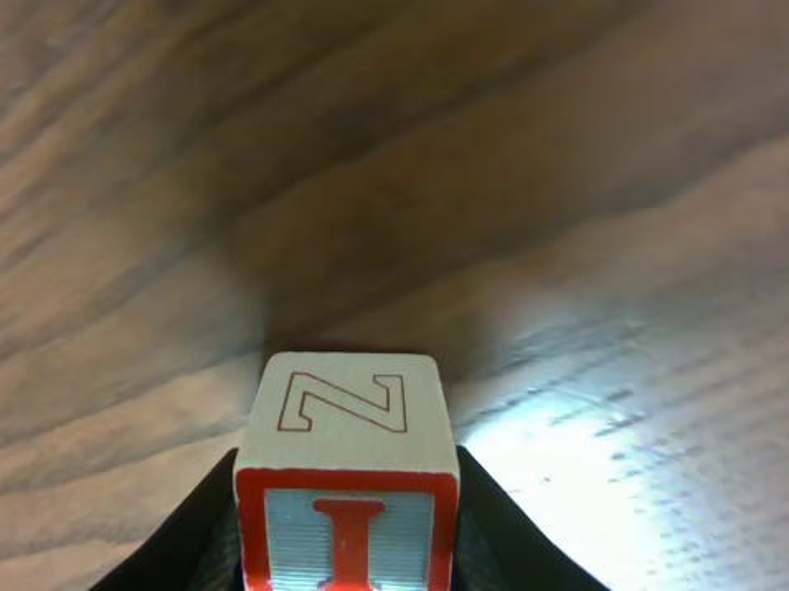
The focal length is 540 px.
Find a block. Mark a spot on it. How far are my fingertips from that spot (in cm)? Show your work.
Where the fingertips would meet: pixel (337, 488), depth ≈ 9.5 cm
Block: pixel (345, 466), depth ≈ 6.8 cm
Forward = object depth - fingertip depth = 6.8 - 9.5 = -2.7 cm
Right of the fingertips ≈ 0.1 cm
Down from the fingertips ≈ -1.3 cm
Total distance = sqrt(forward^2 + right^2 + down^2) = sqrt((-2.7)^2 + 0.1^2 + (-1.3)^2) = 3.0 cm
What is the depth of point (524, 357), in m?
0.094
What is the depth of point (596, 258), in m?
0.086
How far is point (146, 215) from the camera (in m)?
0.096
